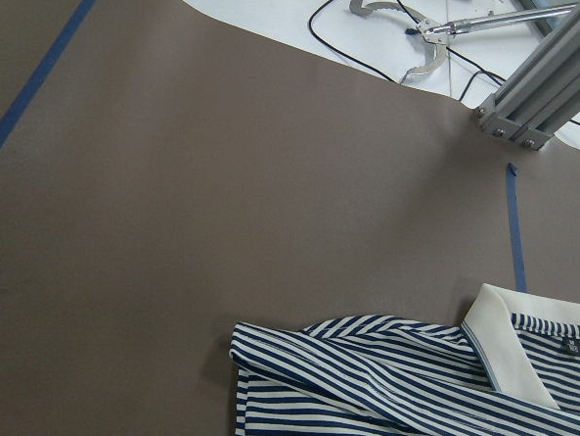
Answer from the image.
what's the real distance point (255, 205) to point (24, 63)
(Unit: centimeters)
19.8

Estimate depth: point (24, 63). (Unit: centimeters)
33.4

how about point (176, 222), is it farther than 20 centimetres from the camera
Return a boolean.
true

